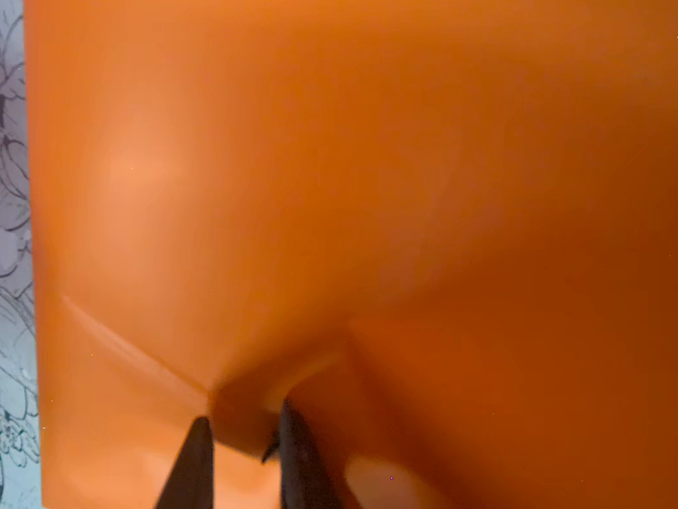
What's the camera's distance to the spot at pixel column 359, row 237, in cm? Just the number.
7.8
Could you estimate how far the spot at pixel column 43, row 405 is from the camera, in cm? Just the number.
12.7
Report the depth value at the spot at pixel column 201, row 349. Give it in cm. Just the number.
9.6
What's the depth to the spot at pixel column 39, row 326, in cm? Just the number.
11.8
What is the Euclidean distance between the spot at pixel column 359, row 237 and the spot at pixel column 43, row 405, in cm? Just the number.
11.8
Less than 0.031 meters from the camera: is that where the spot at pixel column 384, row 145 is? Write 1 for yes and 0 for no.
0
